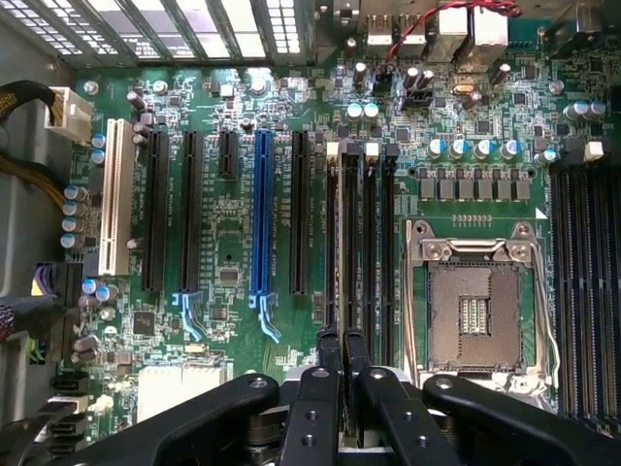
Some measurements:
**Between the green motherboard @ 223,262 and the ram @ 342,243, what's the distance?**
Best guess: 6.7 centimeters.

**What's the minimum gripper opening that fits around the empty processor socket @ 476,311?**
I'd put it at 4.7 centimeters.

